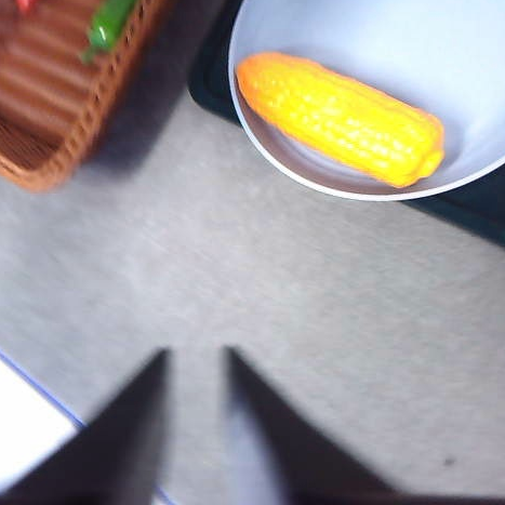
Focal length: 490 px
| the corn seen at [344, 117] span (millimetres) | 137 |
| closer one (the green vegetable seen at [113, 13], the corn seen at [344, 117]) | corn |
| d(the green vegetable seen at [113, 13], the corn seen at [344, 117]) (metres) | 0.189 |
